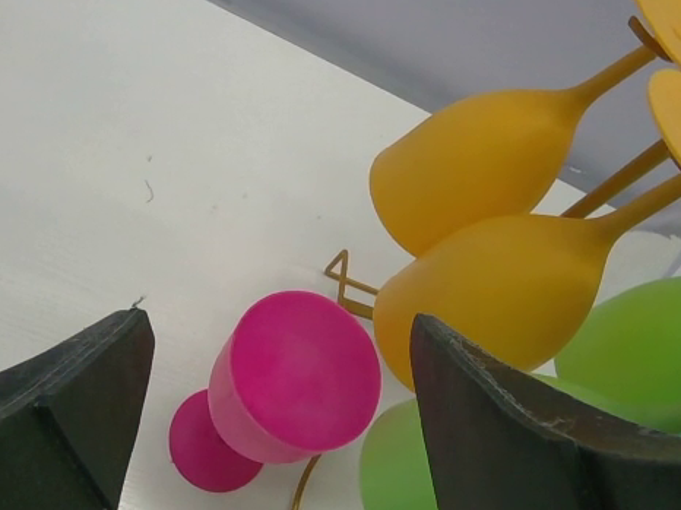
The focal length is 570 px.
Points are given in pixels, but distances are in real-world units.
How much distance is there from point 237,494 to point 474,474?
0.346m

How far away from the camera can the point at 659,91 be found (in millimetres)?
198

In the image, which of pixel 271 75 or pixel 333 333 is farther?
pixel 271 75

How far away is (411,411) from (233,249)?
276 millimetres

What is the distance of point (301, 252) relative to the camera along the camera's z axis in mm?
526

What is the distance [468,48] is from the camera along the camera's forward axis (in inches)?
27.00

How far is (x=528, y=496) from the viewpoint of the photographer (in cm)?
7.3

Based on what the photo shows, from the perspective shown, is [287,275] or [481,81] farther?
[481,81]

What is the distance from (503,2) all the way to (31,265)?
543 millimetres

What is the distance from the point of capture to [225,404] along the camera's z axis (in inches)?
10.87

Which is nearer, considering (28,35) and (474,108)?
(474,108)

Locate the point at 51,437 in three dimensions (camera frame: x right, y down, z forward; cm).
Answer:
(-4.5, 2.9, 8.6)

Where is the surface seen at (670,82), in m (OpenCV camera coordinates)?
(0.115, -0.060, 0.207)

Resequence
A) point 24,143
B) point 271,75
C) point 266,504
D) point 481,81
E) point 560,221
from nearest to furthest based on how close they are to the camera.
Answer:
point 560,221 < point 266,504 < point 24,143 < point 271,75 < point 481,81

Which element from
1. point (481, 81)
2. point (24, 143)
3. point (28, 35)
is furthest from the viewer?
point (481, 81)

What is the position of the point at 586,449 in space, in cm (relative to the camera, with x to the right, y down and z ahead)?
(2.7, 2.1, 6.4)

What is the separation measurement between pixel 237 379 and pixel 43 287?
19.2 centimetres

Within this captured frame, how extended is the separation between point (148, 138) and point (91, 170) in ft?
0.214

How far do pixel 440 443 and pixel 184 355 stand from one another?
0.345m

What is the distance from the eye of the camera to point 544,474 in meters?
0.068

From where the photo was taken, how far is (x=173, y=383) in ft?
1.359

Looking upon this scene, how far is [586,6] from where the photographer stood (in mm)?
623

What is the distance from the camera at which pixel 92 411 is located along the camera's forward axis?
103mm
